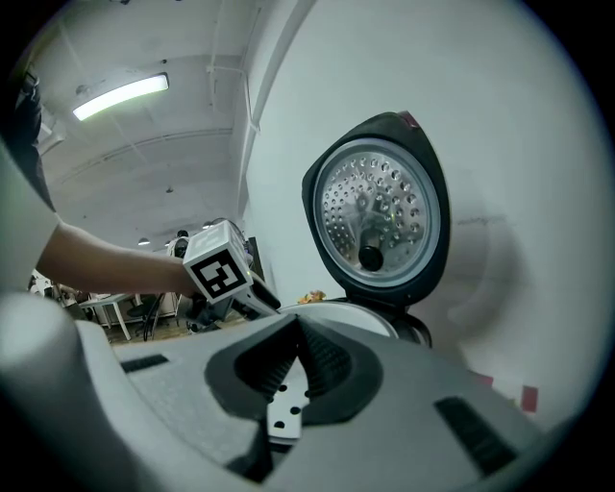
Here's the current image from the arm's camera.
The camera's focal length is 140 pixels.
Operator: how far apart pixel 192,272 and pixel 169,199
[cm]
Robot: 538.4 centimeters
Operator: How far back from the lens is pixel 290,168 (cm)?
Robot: 70.0 centimeters
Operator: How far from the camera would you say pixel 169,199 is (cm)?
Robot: 350.1 centimeters
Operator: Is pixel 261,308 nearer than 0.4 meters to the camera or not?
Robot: yes
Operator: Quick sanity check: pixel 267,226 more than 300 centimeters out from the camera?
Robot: no
